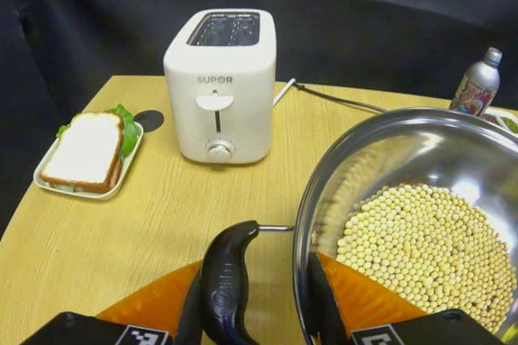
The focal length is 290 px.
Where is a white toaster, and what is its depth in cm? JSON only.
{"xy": [221, 86], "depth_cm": 27.1}
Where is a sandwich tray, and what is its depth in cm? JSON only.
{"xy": [115, 187], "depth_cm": 29.4}
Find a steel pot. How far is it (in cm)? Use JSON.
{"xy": [459, 162], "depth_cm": 21.4}
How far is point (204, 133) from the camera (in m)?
0.31
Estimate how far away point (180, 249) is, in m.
0.27
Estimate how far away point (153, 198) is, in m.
0.31
